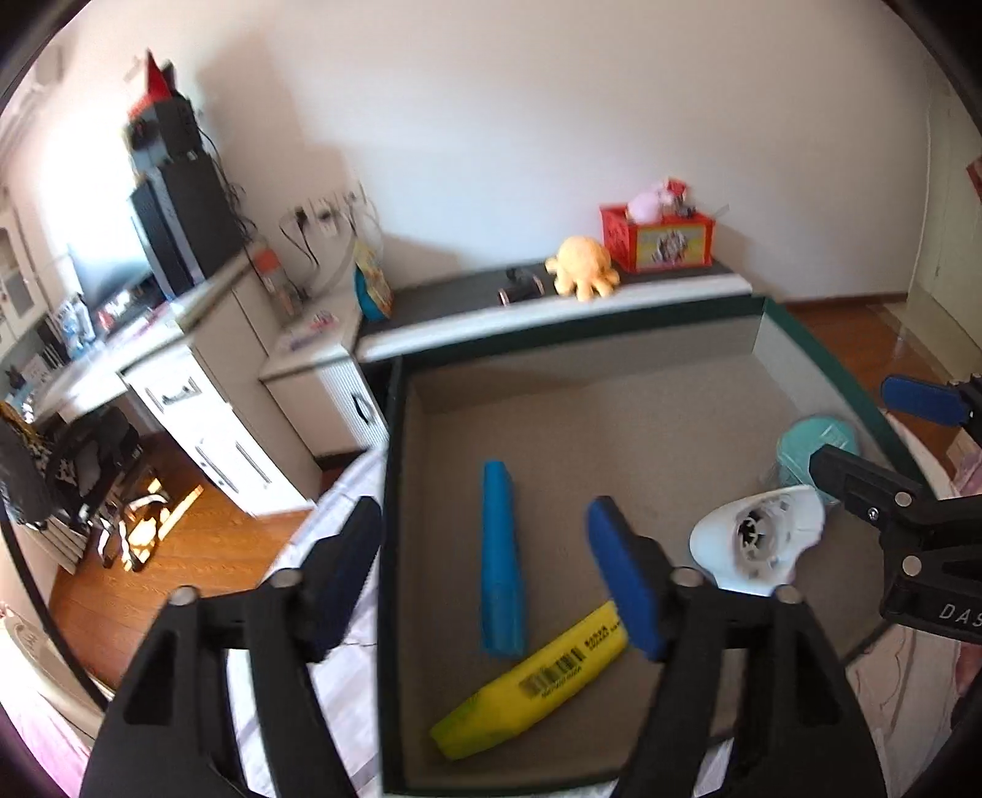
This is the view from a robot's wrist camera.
Could you tell me the width of the blue highlighter @ (502, 559)? approx. 1.7 cm
What is the Euclidean distance between the green-rimmed box @ (393, 491) and the yellow highlighter @ (534, 682)? approx. 10.6 cm
The green-rimmed box @ (393, 491) and the yellow highlighter @ (534, 682): which one is nearer to the camera? the yellow highlighter
